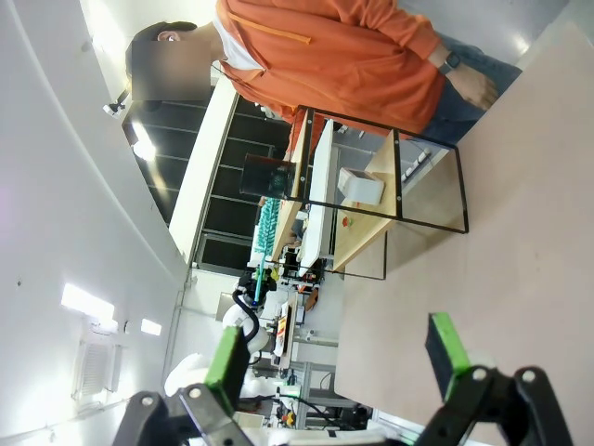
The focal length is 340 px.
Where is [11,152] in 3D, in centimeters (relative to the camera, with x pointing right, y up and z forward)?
(-156.1, 45.1, 138.7)

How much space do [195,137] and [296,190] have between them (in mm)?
4581

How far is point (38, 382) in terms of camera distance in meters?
1.747

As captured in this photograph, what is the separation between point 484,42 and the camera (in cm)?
129.1

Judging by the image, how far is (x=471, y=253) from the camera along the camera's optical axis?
1.864 feet

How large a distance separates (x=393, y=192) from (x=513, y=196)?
21.0 centimetres

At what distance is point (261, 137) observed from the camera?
195.49 inches

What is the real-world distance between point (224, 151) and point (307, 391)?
3765 millimetres

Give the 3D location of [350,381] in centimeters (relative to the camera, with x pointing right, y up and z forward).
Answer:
(21.3, -52.9, 112.3)

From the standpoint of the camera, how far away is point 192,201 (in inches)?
182.30

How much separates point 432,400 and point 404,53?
71.9cm

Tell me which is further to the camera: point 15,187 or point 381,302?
point 15,187

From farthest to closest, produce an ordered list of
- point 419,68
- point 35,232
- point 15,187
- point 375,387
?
point 35,232
point 15,187
point 375,387
point 419,68

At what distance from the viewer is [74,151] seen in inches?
80.35

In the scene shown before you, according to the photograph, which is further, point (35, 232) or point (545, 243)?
point (35, 232)

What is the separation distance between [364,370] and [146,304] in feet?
11.394

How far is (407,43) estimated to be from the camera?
0.589m

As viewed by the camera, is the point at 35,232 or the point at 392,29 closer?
the point at 392,29

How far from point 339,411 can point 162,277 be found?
307.3cm

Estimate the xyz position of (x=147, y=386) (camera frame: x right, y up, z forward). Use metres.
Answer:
(-1.961, -2.079, 4.018)

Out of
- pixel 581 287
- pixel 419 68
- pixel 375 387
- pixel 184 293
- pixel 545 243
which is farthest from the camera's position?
pixel 184 293

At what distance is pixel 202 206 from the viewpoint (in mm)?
4670

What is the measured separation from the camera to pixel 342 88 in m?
0.711
